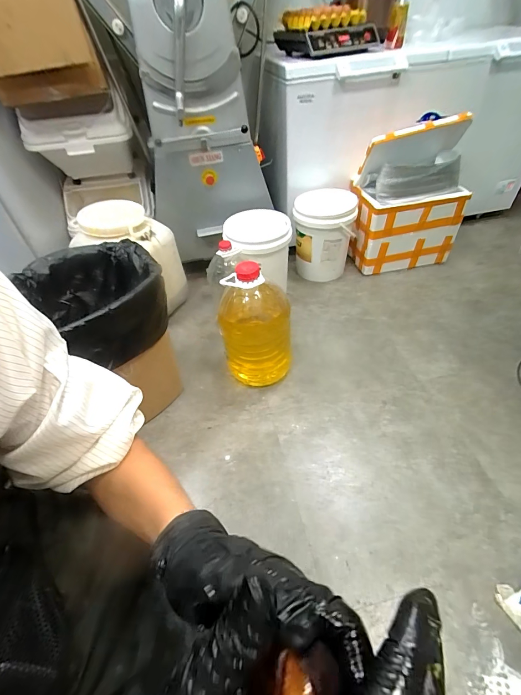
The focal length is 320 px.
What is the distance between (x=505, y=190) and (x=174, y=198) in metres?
1.80

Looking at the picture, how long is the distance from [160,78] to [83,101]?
391 millimetres

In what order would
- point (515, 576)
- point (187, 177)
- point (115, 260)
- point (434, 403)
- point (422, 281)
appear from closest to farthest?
point (515, 576) < point (115, 260) < point (434, 403) < point (187, 177) < point (422, 281)

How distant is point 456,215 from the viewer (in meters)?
1.47

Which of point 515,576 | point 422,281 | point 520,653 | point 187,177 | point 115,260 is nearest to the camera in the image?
point 520,653

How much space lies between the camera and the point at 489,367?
124.9cm

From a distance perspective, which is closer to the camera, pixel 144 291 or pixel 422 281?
pixel 144 291

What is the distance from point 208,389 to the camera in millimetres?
1264

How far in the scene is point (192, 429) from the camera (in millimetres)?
1149

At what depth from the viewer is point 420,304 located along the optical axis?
148.8cm

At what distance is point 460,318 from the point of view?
142.5cm

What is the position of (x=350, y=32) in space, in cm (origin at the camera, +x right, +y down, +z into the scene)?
(34.5, -121.4, 123.9)

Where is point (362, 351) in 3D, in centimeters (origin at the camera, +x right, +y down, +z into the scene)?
(42.4, 1.7, 134.0)

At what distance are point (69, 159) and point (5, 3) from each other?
52.1cm

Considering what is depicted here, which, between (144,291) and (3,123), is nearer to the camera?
(144,291)

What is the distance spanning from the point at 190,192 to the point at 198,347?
0.71m

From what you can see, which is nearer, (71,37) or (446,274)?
(71,37)

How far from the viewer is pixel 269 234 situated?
1354 millimetres

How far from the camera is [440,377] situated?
1.23m

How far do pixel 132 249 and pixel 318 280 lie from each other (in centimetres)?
101.3

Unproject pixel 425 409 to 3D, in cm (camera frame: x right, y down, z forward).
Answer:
(59.1, 22.3, 114.9)

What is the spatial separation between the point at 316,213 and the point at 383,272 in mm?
492

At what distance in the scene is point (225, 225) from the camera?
4.548ft
